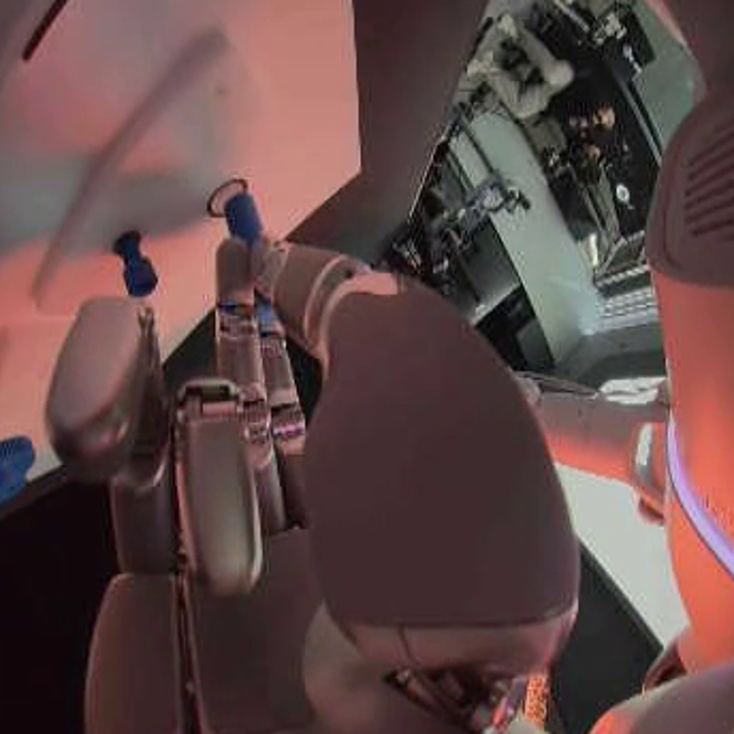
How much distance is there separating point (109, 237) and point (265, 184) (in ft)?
0.28

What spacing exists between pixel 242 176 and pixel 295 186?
5.4 cm

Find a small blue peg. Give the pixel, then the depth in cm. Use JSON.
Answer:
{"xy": [237, 216], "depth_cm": 11.3}

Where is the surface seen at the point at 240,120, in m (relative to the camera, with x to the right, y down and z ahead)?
(-0.049, -0.079, 0.091)

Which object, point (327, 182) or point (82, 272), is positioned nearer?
point (82, 272)

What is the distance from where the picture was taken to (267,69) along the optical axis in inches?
3.16

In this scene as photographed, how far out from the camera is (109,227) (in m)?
0.07

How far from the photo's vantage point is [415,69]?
145mm

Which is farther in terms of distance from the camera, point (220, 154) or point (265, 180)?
point (265, 180)

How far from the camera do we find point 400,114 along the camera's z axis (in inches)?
7.24

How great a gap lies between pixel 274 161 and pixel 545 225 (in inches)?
125.23

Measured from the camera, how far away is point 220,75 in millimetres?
68

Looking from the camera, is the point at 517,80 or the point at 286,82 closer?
the point at 286,82

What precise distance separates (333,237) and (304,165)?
0.568 ft

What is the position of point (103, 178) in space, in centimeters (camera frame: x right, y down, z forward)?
(-8.4, -4.9, 6.0)

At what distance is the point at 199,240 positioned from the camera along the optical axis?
0.433 ft

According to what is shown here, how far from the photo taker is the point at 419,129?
0.23 metres

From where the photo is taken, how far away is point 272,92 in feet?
0.30
